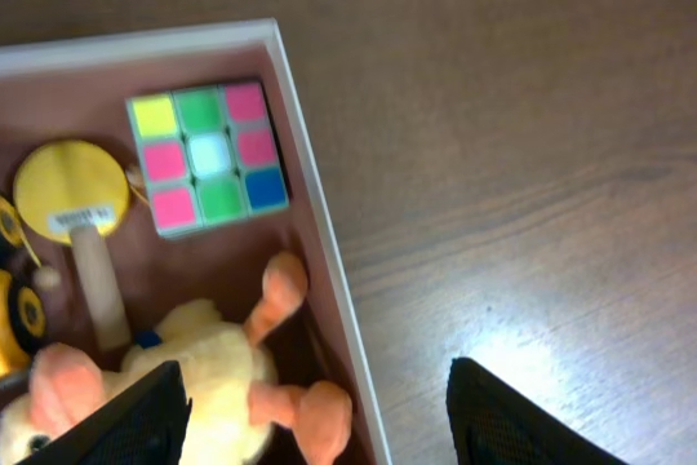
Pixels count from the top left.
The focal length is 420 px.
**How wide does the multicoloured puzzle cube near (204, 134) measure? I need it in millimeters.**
Probably around 55 millimeters.

